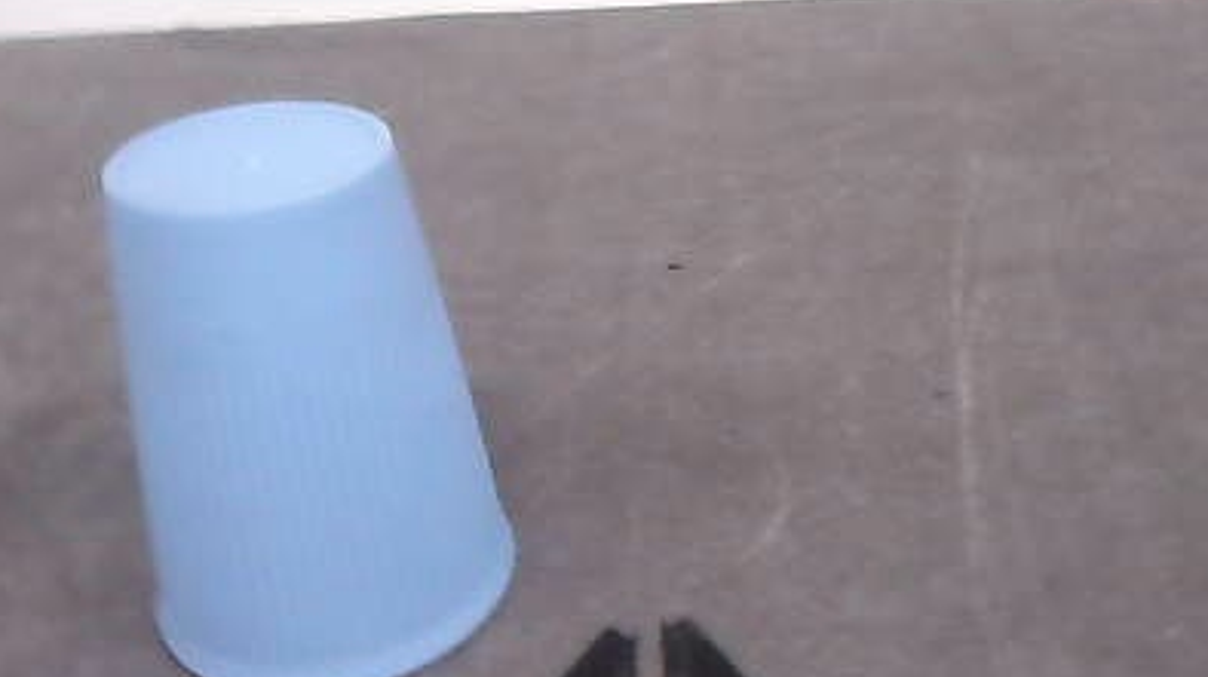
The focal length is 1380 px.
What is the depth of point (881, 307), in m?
0.428
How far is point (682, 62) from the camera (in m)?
0.632
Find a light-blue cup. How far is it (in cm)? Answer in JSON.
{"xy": [329, 531], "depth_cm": 28.2}
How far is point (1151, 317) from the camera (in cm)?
41.6
